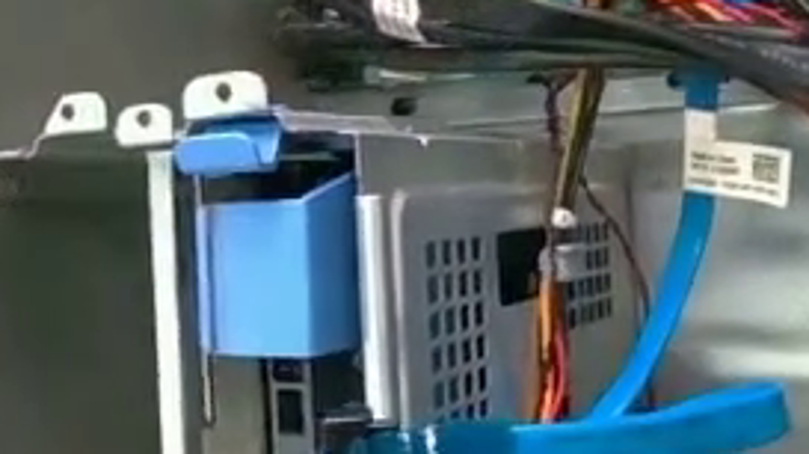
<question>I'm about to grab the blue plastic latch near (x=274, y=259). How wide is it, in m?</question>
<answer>0.027 m</answer>
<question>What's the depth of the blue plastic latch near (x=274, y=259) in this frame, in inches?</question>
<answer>7.7 in</answer>
